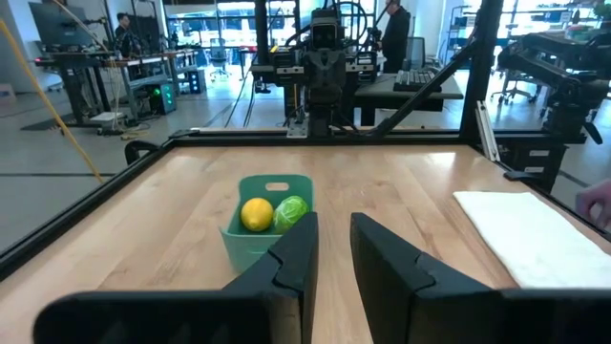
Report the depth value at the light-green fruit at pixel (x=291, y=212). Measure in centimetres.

About 38.0 centimetres

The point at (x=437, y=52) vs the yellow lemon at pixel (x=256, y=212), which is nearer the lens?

The yellow lemon at pixel (x=256, y=212)

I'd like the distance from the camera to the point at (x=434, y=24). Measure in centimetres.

About 442.1 centimetres

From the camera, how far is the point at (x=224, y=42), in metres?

About 4.546 metres

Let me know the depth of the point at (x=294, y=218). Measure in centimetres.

About 37.8 centimetres

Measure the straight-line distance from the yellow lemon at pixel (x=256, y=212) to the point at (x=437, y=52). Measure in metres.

About 4.979 metres

